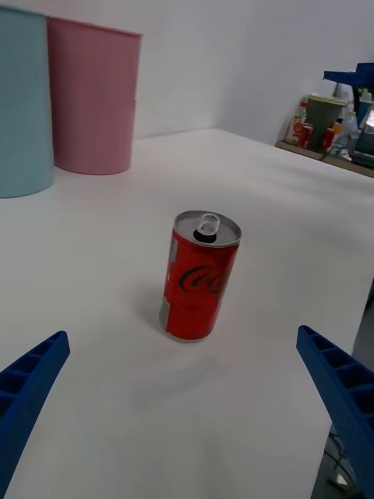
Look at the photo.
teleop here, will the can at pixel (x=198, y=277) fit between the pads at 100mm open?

yep

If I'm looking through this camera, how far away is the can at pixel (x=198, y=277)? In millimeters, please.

226mm

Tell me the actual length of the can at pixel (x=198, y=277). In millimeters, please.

110mm

